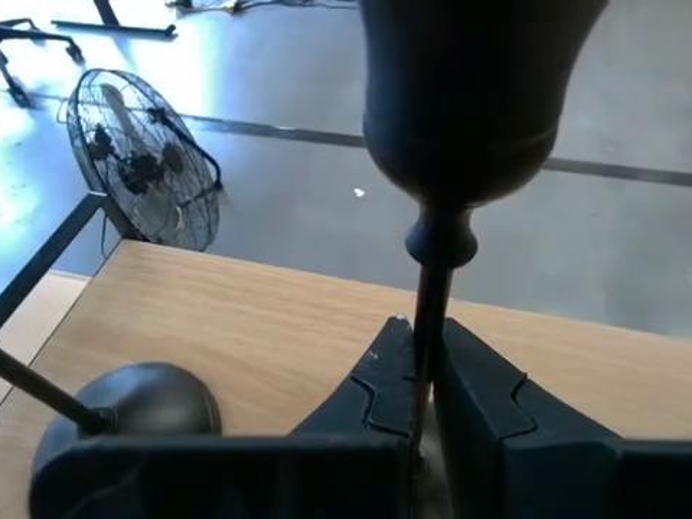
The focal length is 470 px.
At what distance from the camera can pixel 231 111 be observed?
6.836ft

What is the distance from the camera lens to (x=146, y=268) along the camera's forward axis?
0.238m

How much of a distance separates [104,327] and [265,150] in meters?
1.762

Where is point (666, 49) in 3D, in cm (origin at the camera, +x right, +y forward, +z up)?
(153.3, 213.0, 100.4)

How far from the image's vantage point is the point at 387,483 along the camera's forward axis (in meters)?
0.035

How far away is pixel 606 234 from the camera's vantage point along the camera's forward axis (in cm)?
149.2

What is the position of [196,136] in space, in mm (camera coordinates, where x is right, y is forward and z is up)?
(-620, 1997, 516)

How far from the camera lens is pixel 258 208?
1.706 meters

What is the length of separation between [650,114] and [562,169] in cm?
54.2

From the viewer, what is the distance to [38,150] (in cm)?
203.7

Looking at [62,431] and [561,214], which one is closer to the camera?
[62,431]

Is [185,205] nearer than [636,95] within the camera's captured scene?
Yes

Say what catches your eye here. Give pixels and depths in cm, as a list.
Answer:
- holder (459, 101): 6.4 cm

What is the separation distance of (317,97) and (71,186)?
3.489 feet

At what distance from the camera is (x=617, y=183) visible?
1.630 metres

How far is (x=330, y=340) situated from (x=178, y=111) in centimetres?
217.1

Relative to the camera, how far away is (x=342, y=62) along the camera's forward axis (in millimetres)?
2262

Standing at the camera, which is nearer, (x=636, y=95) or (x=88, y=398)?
(x=88, y=398)
